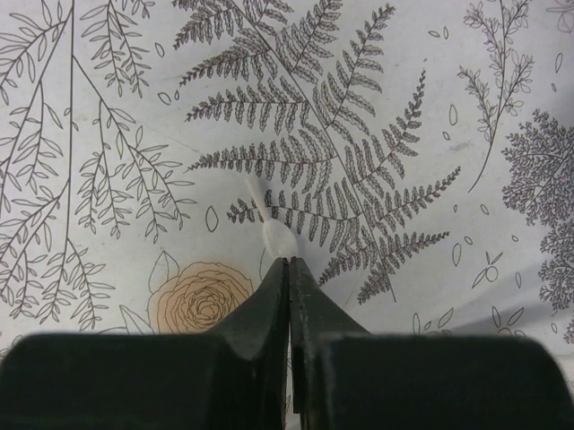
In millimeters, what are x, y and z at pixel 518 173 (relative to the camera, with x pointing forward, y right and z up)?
(172, 104, 19)

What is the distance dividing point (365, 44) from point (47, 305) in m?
0.15

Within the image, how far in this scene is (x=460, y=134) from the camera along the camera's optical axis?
16.5 centimetres

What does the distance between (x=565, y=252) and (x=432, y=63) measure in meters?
0.11

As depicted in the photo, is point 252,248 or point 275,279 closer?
point 275,279

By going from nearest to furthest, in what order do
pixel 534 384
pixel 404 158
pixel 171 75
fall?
1. pixel 534 384
2. pixel 171 75
3. pixel 404 158

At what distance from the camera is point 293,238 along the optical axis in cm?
15.2

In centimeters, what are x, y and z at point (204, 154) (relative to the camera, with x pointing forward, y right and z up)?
(14.3, -3.0, 2.2)

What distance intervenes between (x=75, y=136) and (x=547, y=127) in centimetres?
19.6

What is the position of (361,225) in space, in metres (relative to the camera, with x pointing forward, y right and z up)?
(0.158, 0.030, -0.004)

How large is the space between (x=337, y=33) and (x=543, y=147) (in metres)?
0.11

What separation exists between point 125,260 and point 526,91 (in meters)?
0.18

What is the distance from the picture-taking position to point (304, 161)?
15.1cm

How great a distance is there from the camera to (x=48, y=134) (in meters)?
0.13

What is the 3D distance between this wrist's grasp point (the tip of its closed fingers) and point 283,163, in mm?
40

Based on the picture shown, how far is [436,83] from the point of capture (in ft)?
0.53

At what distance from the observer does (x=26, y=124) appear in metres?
0.13

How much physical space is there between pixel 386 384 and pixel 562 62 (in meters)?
0.20

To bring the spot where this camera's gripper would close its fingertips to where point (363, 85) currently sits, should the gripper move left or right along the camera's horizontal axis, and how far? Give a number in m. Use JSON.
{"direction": "right", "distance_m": 0.029}

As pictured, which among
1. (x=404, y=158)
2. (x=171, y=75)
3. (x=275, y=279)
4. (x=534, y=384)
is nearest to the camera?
(x=534, y=384)

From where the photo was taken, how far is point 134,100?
13.7 centimetres

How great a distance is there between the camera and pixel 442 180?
164 millimetres

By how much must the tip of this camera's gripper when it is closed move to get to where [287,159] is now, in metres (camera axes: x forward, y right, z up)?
(0.000, -0.001, 0.041)

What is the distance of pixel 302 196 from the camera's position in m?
0.15

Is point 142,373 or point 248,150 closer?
point 142,373

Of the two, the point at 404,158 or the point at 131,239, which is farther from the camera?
the point at 404,158

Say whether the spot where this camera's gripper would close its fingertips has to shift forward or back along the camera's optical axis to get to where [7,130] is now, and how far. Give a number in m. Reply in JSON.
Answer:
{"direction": "back", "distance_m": 0.020}
